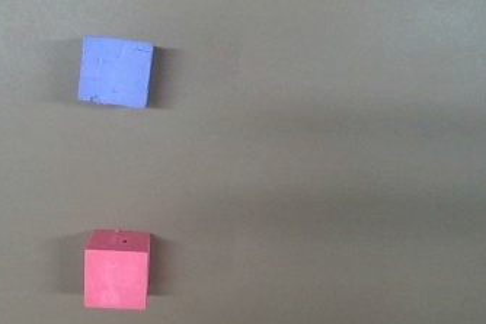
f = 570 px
Input: Verify: width of the purple-blue cube near (117, 64) > 7.8 cm?
Output: no
Input: Jaw opening for the pinkish-red cube near (117, 253)?
Output: 6.0 cm
Input: How far do you reckon the pinkish-red cube near (117, 253) is from the purple-blue cube near (117, 64)?
Output: 17.7 cm
